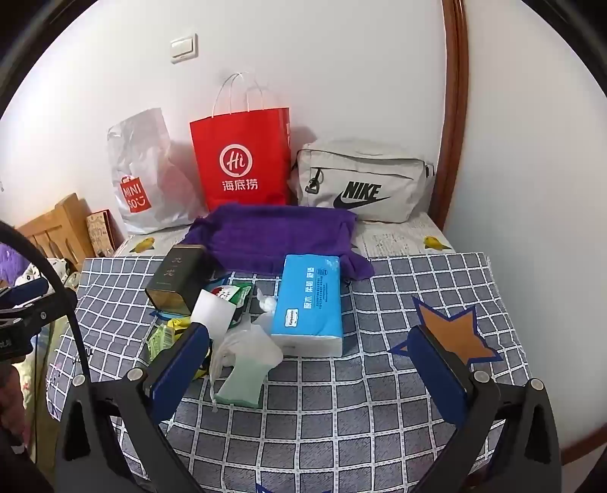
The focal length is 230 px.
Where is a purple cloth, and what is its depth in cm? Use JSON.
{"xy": [249, 238], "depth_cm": 51.9}
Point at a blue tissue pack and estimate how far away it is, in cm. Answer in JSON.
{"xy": [306, 325], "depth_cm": 27.8}
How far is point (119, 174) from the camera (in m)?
0.417
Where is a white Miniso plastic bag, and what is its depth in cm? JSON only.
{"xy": [156, 197], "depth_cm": 47.9}
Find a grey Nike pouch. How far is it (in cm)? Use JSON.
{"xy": [376, 180], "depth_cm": 53.4}
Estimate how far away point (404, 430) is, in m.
0.200
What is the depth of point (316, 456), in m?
0.186
